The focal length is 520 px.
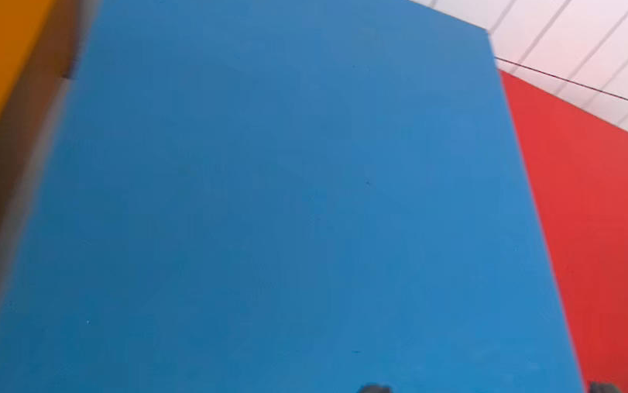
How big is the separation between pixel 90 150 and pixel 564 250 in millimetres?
402

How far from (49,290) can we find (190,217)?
0.174 ft

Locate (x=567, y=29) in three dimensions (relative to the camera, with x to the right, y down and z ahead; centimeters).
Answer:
(27.7, -17.1, 51.3)

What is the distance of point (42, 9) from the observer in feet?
1.374

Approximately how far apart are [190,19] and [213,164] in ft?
0.302

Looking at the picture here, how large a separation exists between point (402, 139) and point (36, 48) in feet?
0.854

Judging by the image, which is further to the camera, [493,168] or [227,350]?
[493,168]

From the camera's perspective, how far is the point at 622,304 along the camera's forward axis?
18.39 inches

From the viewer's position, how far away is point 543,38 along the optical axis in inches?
20.73

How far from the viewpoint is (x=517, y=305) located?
11.19 inches

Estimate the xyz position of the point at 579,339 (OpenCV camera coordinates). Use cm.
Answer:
(23.0, 11.9, 43.2)

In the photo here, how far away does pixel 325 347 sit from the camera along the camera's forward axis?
246 millimetres

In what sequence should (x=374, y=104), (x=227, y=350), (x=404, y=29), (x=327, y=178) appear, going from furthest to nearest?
(x=404, y=29) → (x=374, y=104) → (x=327, y=178) → (x=227, y=350)

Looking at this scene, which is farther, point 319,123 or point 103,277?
point 319,123

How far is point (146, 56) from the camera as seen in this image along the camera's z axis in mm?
294

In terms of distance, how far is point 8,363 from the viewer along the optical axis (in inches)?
8.57

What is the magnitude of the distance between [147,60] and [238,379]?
0.155 meters

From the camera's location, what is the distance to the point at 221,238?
10.13 inches

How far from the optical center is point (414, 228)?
0.290 metres

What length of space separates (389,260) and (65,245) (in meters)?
0.135

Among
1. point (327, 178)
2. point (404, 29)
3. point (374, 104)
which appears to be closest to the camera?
point (327, 178)

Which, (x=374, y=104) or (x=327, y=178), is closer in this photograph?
(x=327, y=178)

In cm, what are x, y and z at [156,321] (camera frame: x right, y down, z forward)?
(-5.5, 4.2, 23.5)
